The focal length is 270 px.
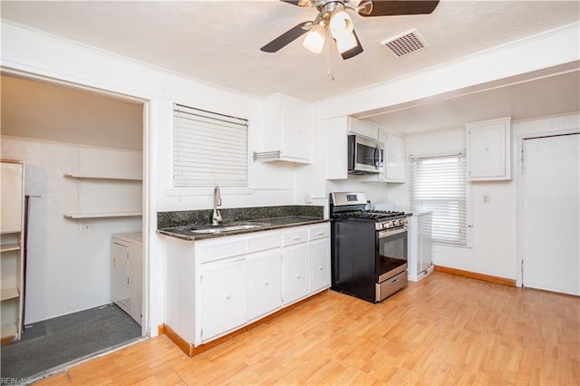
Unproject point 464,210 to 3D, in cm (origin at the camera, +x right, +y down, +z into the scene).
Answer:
(258, 26, 405)

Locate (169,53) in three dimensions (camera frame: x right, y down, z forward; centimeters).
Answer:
(-97, -112, 221)

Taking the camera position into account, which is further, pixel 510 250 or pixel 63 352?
pixel 510 250

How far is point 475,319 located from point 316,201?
2002mm

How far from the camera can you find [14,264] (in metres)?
2.61

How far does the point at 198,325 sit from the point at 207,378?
0.35 meters

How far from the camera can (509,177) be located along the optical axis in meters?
3.51

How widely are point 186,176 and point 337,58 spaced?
68.6 inches

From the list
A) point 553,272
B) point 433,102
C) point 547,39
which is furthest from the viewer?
point 553,272

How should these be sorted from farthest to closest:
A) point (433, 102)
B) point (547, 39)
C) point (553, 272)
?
point (553, 272) > point (433, 102) > point (547, 39)

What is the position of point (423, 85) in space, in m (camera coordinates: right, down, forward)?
(1.25, -1.01, 2.56)

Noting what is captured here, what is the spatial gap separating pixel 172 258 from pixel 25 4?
6.23 ft

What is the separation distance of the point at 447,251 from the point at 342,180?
2.04m

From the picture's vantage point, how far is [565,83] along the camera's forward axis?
239 cm

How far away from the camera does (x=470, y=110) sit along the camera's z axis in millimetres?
3176

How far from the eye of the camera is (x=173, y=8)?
167 centimetres

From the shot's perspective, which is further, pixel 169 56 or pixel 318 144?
pixel 318 144

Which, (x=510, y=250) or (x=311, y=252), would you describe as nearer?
(x=311, y=252)

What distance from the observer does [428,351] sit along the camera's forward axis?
2102mm

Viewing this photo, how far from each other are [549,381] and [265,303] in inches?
81.0

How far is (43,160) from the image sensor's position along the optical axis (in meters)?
2.91

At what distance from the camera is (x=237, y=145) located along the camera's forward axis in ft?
10.2

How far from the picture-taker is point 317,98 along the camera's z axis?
3320 millimetres
